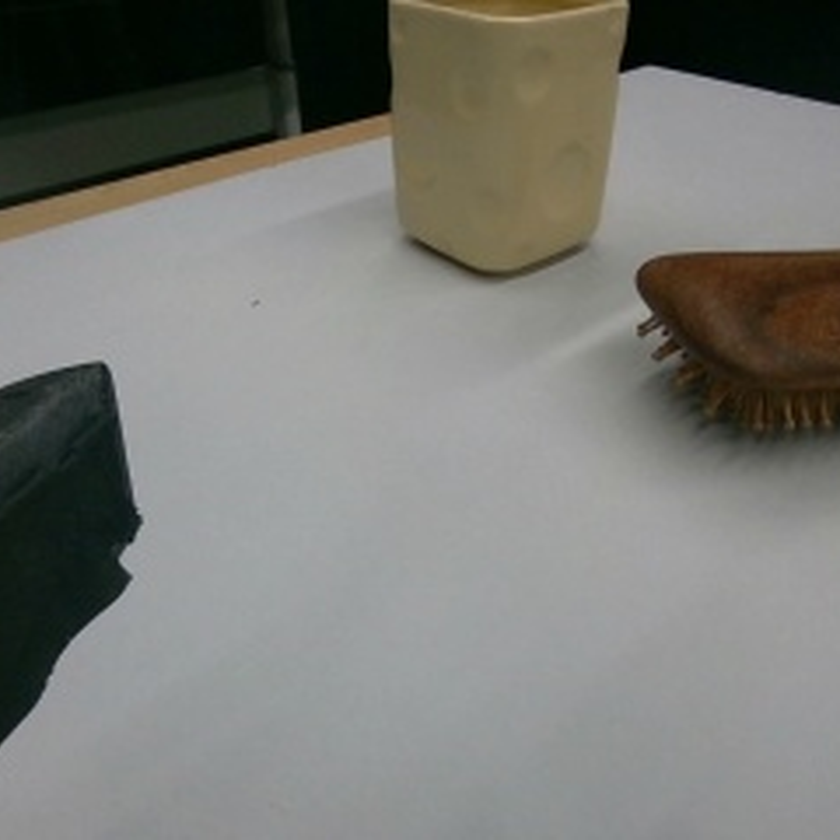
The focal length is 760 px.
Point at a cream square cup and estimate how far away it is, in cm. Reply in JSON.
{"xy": [505, 61], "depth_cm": 28.9}
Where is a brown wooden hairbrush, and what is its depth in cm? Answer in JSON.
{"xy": [803, 330], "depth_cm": 24.7}
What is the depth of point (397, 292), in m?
0.345
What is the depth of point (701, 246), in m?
0.386
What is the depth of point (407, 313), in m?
0.330
